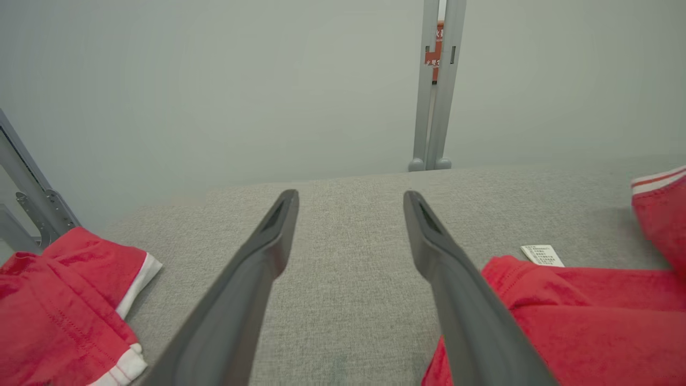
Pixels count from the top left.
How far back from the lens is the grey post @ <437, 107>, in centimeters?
About 60.3 cm.
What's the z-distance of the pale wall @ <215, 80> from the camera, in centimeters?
Somewhere near 56.0 cm.
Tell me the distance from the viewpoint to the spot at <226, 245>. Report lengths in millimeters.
Its depth is about 257 mm.
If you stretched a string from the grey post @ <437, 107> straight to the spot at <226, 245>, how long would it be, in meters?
About 0.537 m.
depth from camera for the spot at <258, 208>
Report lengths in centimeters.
The camera is 31.1 cm from the spot at <258, 208>.
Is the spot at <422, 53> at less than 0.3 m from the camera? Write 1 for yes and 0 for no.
0
